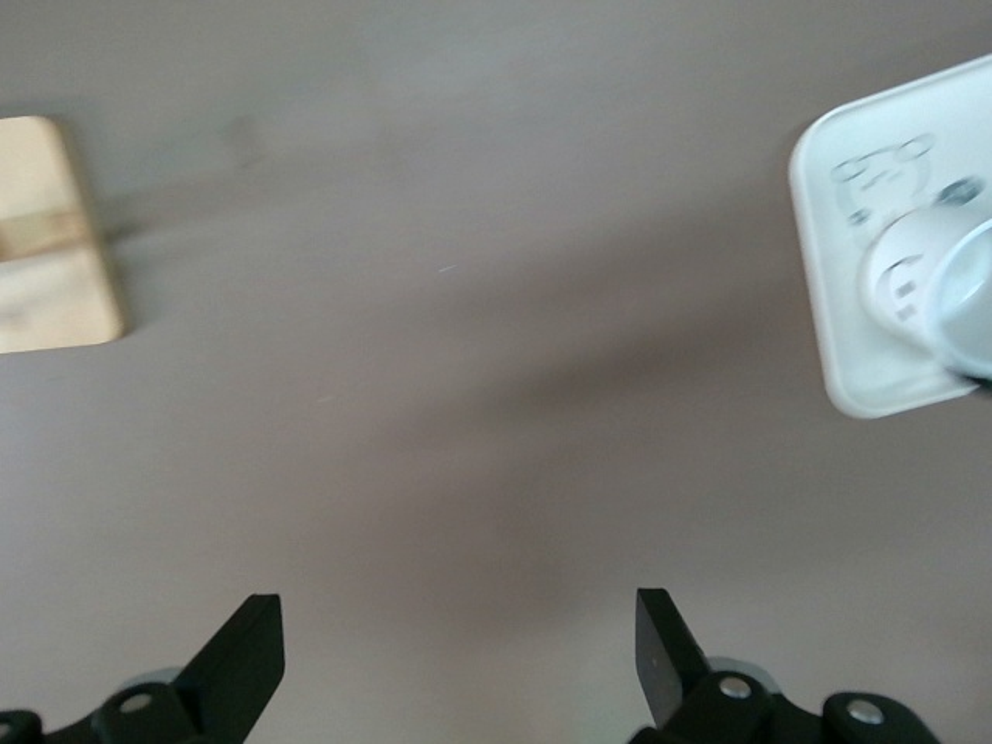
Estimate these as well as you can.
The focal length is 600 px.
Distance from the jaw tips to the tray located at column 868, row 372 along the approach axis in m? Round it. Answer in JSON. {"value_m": 0.28}
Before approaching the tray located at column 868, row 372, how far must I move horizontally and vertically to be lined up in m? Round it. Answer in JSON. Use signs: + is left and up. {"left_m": -0.28, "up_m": 0.04}
